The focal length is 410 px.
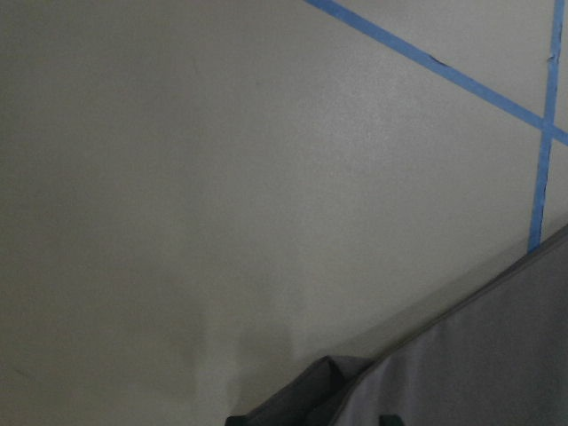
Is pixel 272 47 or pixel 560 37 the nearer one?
pixel 272 47

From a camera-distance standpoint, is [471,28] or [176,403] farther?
[471,28]

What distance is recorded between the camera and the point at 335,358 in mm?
204

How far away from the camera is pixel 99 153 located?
18.6 centimetres

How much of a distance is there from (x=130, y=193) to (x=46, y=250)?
0.04 metres

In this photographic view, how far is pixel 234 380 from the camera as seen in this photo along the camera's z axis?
188 mm

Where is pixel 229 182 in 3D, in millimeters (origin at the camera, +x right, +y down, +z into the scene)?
(-27, -16, 203)

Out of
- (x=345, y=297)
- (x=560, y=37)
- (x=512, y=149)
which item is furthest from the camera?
(x=560, y=37)

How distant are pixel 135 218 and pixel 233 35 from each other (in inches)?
4.29

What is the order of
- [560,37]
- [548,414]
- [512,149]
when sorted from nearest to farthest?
[548,414]
[512,149]
[560,37]

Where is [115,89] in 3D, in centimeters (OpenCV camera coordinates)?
(-7.9, -5.9, 19.3)

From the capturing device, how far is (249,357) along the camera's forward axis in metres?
0.19

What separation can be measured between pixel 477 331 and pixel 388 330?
0.194ft

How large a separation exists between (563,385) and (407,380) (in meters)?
0.11

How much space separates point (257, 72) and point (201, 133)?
0.154 ft

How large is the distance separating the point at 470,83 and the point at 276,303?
0.631 feet

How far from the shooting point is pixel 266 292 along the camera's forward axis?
0.657 feet

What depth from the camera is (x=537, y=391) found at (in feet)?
0.80

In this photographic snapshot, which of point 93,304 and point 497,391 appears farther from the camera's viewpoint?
point 497,391

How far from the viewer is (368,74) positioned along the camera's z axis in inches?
9.54

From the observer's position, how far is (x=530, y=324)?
0.823 feet

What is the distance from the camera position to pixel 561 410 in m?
0.25

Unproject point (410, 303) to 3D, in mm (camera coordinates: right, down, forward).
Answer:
(69, 48, 226)
